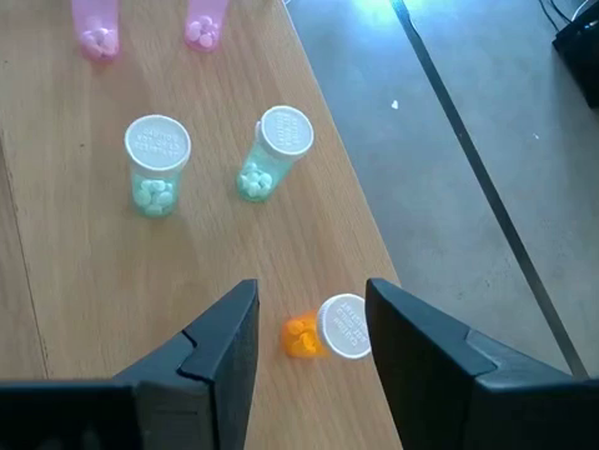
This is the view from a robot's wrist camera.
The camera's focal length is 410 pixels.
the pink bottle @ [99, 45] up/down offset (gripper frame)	0.071 m up.
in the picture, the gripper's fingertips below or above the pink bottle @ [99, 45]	Below.
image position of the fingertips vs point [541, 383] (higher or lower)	Higher.
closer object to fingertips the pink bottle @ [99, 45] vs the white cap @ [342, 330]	The white cap.
